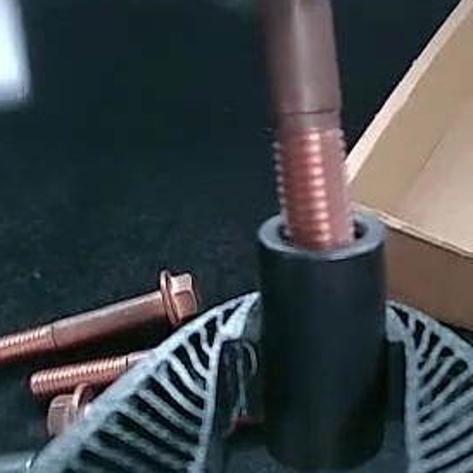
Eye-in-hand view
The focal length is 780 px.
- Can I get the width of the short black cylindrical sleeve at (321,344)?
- 0.7 inches.
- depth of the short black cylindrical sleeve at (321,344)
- 4.3 inches.
